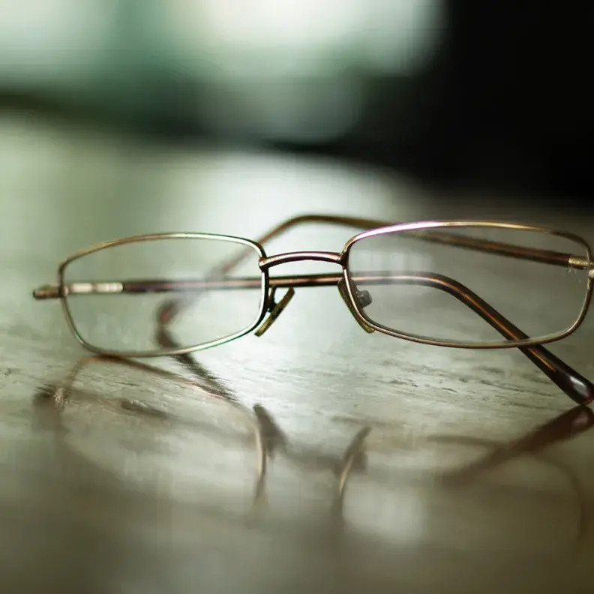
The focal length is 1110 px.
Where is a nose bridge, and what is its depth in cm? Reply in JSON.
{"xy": [300, 258], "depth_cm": 22.6}
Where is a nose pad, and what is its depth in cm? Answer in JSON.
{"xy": [361, 302], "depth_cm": 22.6}
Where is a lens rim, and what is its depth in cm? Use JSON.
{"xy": [465, 223], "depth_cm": 22.5}
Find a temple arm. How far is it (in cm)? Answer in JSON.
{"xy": [422, 235], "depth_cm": 24.7}
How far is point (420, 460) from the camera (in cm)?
18.3
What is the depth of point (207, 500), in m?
0.171
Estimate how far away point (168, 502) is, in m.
0.171
